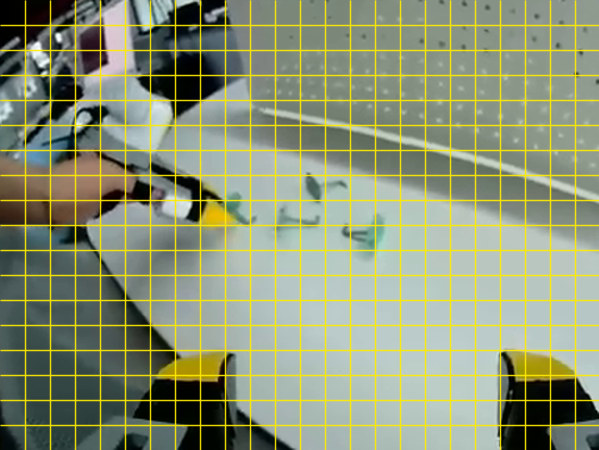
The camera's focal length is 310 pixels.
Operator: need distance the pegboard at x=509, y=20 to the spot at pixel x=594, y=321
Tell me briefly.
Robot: About 30.8 cm apart.
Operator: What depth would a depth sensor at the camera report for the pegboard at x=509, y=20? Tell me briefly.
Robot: Depth: 21.0 cm.
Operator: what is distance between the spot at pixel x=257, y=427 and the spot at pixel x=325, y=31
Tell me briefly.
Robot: About 45.4 cm, straight-line.
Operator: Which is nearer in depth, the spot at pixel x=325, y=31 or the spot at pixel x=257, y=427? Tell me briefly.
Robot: The spot at pixel x=257, y=427, it seems.
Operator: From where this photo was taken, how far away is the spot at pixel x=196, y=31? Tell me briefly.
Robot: 225.3 cm or so.
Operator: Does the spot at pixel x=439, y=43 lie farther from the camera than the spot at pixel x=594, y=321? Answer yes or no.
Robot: yes
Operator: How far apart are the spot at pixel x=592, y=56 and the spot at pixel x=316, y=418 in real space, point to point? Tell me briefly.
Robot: Estimated: 41.2 cm.
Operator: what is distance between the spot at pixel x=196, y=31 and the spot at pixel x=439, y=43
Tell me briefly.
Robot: About 267.1 cm apart.
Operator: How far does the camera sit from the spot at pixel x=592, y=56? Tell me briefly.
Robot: Somewhere near 16.9 cm.
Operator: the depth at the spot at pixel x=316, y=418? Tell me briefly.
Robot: Looks like 20.9 cm.
